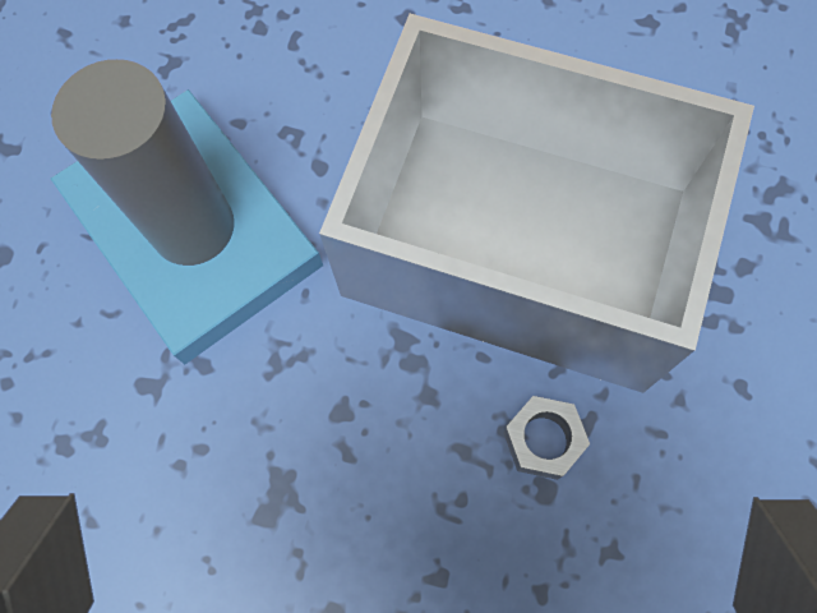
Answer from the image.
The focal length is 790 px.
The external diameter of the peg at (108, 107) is 25 mm.
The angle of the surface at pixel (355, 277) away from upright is 0 deg.
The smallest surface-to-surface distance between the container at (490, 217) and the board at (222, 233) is 8 mm.
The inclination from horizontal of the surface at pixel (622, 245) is 0 deg.
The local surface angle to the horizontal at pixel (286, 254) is 0 deg.
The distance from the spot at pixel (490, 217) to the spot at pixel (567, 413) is 63 mm.
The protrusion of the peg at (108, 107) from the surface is 62 mm.
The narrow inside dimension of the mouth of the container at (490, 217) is 58 mm.
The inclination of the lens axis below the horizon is 72 deg.
